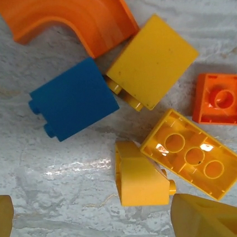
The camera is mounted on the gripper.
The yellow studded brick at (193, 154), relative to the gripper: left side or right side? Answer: right
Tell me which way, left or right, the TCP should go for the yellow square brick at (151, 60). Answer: right
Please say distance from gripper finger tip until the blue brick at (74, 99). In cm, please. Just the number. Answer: 5.5
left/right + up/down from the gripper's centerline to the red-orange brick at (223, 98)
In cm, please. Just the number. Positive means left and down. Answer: -8.6, -2.7
